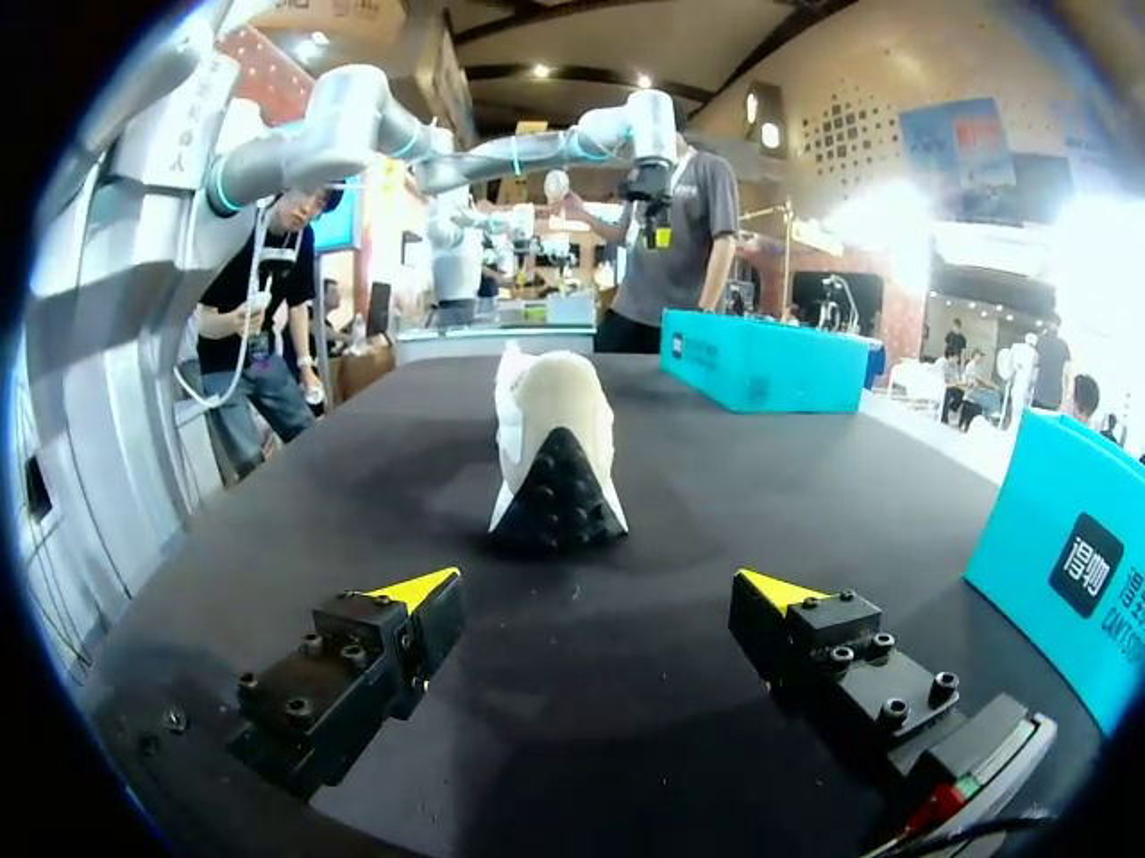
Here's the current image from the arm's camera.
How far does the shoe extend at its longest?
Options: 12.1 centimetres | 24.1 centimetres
12.1 centimetres
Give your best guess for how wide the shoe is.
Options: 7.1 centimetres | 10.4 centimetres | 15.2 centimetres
7.1 centimetres
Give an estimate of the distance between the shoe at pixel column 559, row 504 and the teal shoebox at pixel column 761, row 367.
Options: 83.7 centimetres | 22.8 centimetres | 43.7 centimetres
43.7 centimetres
